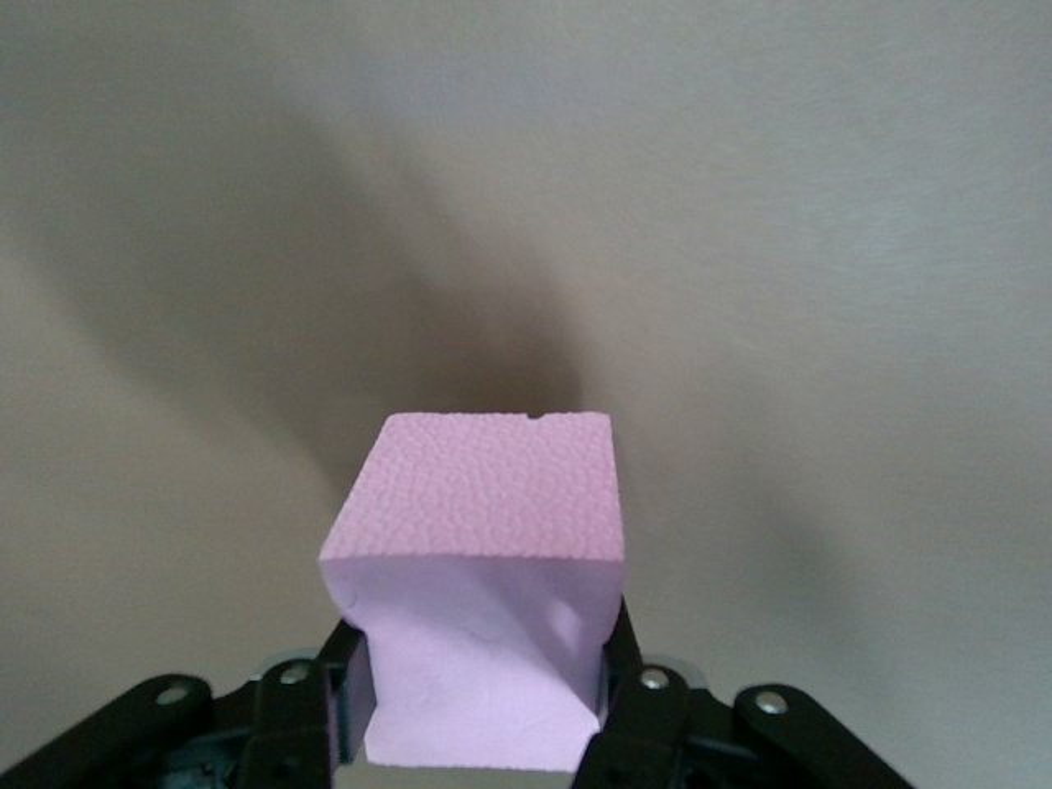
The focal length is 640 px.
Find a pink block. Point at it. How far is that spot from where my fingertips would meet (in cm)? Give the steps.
Where the fingertips would meet: at (491, 642), depth ≈ 16.4 cm
Pink block: at (472, 551), depth ≈ 11.9 cm
Ahead = object depth − fingertip depth = 11.9 − 16.4 = -4.5 cm
Right of the fingertips ≈ -0.1 cm
Down from the fingertips ≈ -3.4 cm
Total distance = √(ahead² + right² + down²) = √((-4.5)² + (-0.1)² + (-3.4)²) = 5.6 cm
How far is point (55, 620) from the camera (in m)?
0.251
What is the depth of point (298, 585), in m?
0.229
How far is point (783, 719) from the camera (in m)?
0.103
